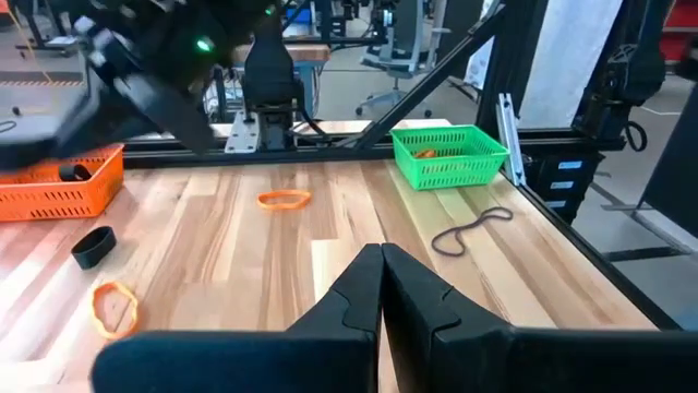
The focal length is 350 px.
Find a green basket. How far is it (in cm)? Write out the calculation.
Position in the image: (454, 164)
Endpoints: (396, 160), (508, 153)
Apparent size = √((508 - 396)² + (160 - 153)²) = 112 px
Real size ≈ 16.1 cm
Depth = focal length × real size / apparent size = 350 × 16.1 / 112 = 50.3 cm
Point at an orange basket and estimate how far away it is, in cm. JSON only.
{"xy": [37, 197], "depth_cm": 41.4}
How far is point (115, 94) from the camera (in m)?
0.24
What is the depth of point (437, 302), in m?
0.07
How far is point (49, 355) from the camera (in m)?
0.29
